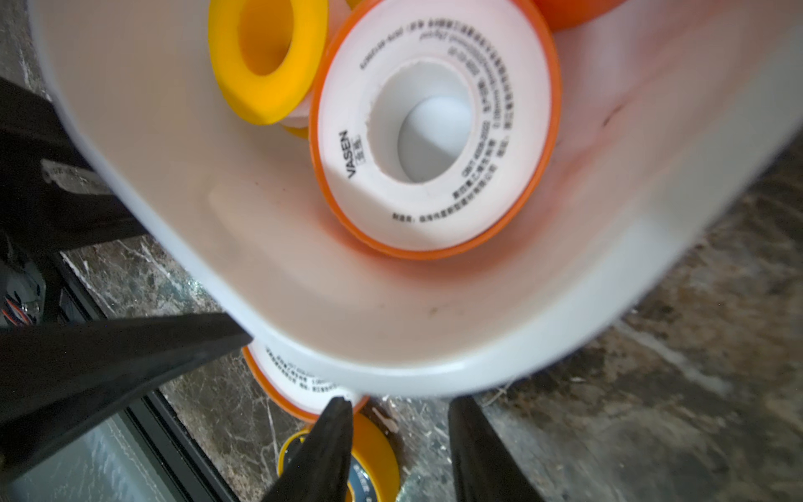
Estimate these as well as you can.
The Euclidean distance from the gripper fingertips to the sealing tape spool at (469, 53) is ten centimetres.
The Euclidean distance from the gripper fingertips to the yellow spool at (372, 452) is four centimetres.
